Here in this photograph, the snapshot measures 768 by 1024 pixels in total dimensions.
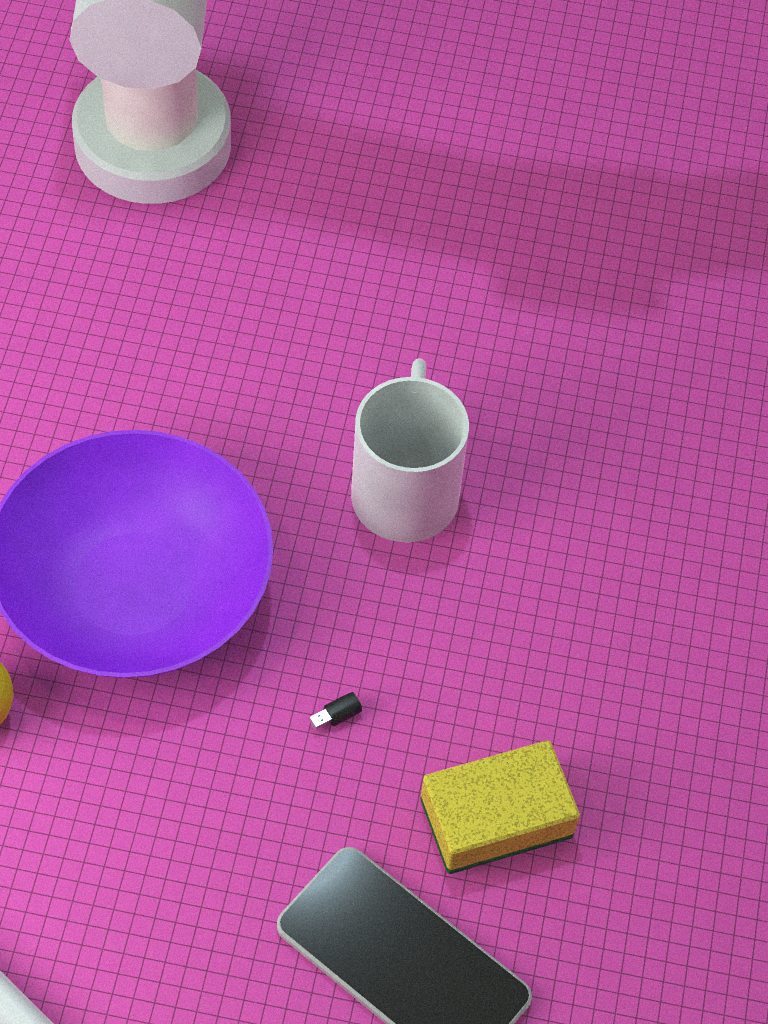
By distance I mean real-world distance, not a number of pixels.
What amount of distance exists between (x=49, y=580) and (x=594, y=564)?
0.372 m

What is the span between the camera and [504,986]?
1.362m

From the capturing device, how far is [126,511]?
1.527 meters

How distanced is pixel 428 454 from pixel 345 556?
0.099 meters

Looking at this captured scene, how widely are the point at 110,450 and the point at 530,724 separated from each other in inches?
13.41

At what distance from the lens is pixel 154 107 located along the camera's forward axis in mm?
1618

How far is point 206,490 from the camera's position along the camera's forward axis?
59.70 inches

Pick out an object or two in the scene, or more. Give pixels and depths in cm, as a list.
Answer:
- sponge [499, 806]: 139.4 cm
- mug [408, 439]: 155.4 cm

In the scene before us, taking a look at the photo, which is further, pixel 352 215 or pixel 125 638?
pixel 352 215

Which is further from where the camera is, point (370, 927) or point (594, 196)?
point (594, 196)

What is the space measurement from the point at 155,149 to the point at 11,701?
0.461 metres

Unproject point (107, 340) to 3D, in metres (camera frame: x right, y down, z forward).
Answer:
(-0.200, -0.124, 1.610)

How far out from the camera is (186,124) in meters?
1.655

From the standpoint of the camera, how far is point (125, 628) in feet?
4.867

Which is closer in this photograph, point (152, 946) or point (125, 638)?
point (152, 946)

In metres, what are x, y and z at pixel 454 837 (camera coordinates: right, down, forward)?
(0.044, 0.202, 1.382)

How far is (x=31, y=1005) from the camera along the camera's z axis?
1329 millimetres

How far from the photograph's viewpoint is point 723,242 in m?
1.682
